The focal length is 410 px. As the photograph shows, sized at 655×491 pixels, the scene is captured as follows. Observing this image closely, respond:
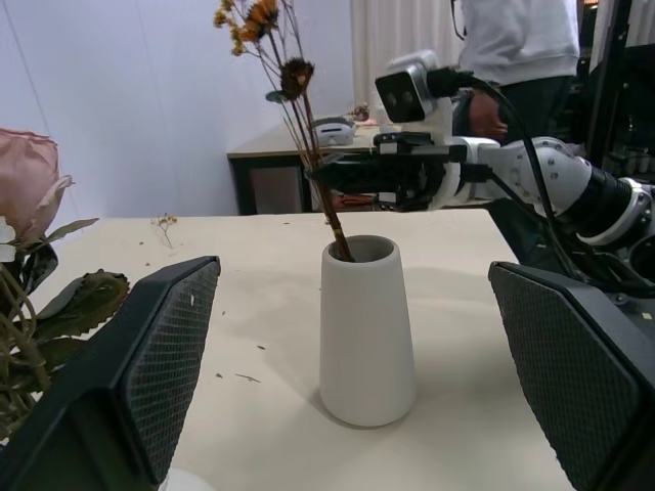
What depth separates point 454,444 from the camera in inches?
11.61

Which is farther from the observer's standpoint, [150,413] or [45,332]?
[45,332]

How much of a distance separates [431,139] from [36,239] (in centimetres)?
28.2

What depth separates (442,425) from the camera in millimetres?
312

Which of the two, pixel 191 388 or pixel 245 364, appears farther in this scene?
pixel 245 364

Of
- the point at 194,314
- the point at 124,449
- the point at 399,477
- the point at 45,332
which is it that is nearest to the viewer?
the point at 124,449

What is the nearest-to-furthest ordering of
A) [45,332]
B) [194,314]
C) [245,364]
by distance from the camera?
[194,314]
[45,332]
[245,364]

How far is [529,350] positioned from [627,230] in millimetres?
328

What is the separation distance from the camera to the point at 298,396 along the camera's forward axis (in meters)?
0.353

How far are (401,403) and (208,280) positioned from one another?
263 mm

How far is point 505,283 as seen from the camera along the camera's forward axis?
0.315ft

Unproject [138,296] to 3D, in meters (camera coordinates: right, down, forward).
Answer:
(-0.034, 0.009, 0.073)

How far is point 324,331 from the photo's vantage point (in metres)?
0.309

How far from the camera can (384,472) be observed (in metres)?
0.281

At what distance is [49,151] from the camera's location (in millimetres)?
131

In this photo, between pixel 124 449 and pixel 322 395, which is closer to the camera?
pixel 124 449

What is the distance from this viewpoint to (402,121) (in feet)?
1.100

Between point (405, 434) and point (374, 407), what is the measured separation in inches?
1.26

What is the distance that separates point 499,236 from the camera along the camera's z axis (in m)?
0.623

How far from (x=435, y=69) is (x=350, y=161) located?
9.9 cm

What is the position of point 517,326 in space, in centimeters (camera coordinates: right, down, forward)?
(4.2, 1.8, 9.0)

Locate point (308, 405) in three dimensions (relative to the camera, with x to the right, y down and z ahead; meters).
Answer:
(-0.016, 0.135, 0.342)

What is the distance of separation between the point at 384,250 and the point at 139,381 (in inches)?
9.80
